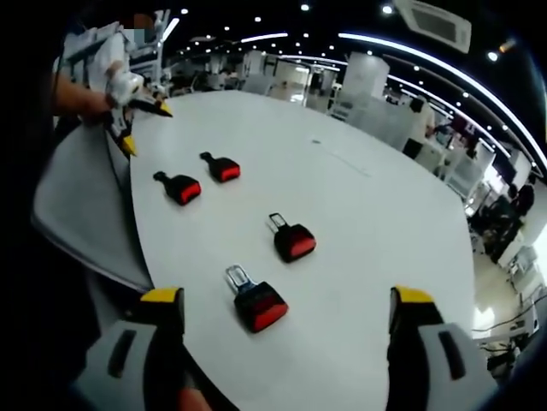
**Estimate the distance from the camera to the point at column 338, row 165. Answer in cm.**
51.8 centimeters

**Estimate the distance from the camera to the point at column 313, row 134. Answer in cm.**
70.4 centimeters

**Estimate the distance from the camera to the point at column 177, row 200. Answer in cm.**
29.8 centimeters

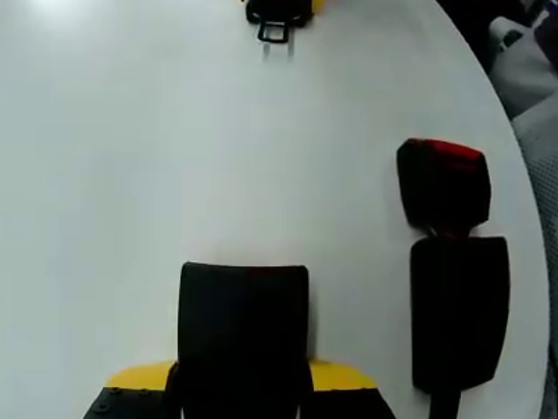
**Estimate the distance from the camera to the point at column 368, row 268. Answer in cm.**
14.5 centimeters

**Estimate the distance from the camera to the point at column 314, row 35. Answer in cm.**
20.5 centimeters

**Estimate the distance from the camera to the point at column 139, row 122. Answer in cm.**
16.8 centimeters

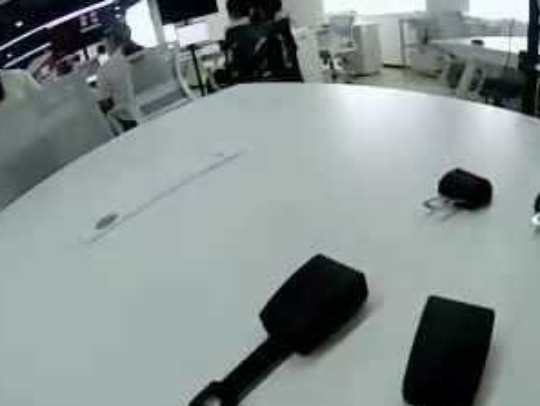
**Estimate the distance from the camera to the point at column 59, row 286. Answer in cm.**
41.3 centimeters

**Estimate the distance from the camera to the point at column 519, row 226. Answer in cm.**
31.2 centimeters

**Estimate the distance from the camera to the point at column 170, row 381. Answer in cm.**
25.4 centimeters

